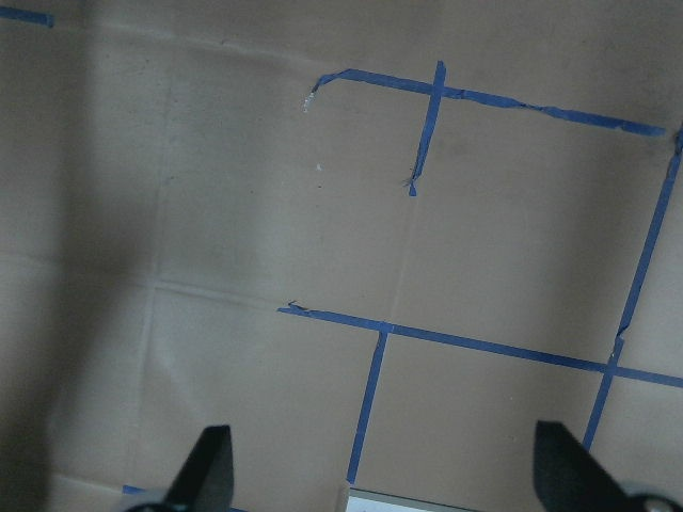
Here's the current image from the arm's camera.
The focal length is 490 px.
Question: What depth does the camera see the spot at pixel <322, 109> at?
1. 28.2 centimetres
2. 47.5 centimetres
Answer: 2

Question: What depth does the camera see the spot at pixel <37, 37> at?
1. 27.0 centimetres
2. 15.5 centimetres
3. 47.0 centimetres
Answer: 3

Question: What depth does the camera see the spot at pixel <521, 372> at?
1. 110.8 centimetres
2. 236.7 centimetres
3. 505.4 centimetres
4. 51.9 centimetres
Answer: 4

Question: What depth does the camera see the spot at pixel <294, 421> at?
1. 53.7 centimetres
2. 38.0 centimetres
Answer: 1

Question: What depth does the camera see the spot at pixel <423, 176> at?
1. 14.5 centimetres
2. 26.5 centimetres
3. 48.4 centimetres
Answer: 3

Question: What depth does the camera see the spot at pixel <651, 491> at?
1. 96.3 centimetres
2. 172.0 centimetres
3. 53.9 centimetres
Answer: 3

